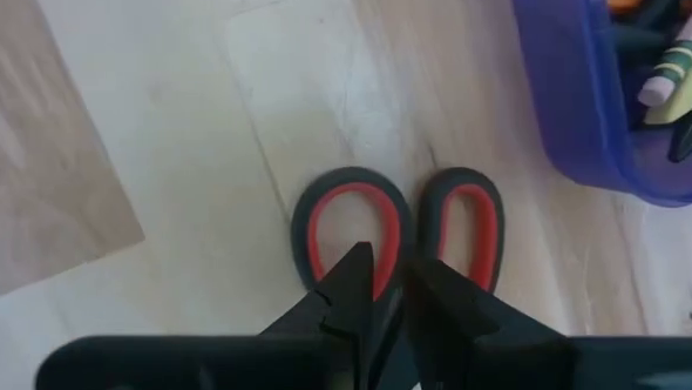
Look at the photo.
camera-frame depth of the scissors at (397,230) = 12.4 centimeters
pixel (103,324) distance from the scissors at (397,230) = 9.7 centimeters
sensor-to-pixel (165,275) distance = 12.1 centimeters
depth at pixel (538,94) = 12.9 centimeters
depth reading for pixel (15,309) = 11.5 centimeters
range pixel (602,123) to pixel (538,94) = 2.8 centimeters
